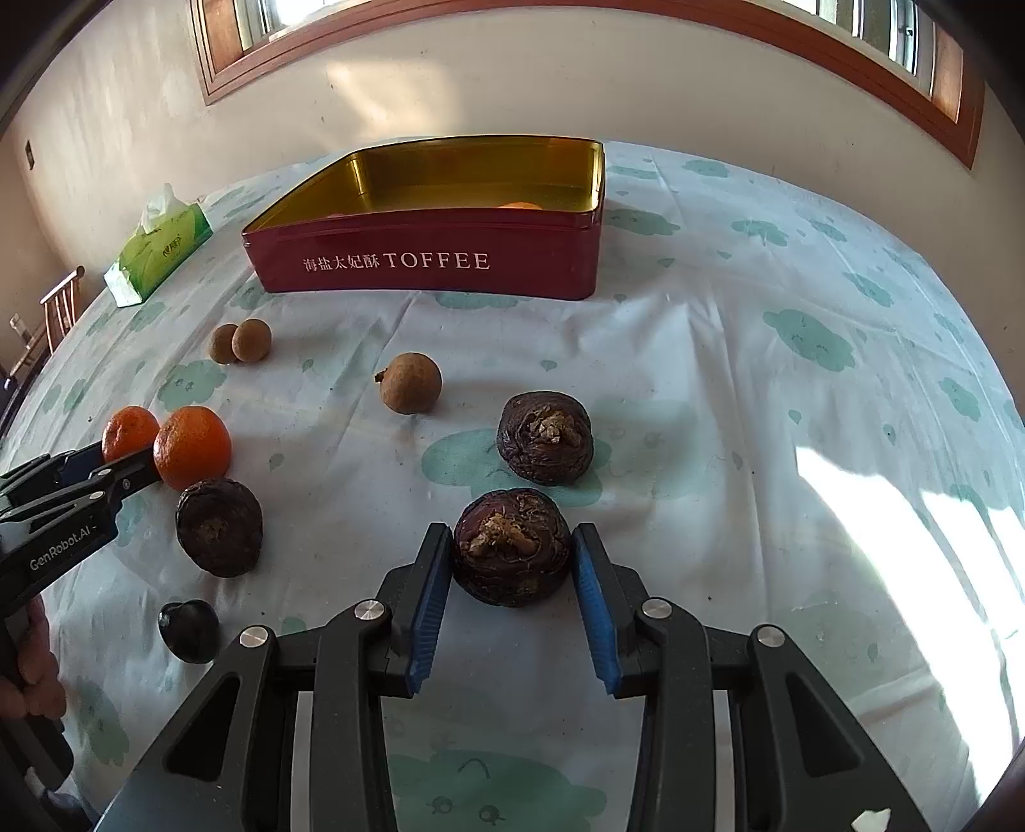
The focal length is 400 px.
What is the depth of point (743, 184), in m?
0.332
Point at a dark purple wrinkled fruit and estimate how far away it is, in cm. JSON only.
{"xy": [510, 559], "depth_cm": 10.6}
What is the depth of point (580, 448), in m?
0.132
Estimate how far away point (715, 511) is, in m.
0.127
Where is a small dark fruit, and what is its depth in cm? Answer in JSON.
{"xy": [218, 518], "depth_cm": 11.3}
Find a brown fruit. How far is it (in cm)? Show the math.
Location: (410, 383)
Opposite edges: (387, 406), (434, 363)
Span in the image = √((434 − 387)² + (406 − 363)²) = 64 px
True span ≈ 2.5 cm
Depth = focal length × true span ÷ span in the image = 400 × 2.5 ÷ 64 = 15.6 cm
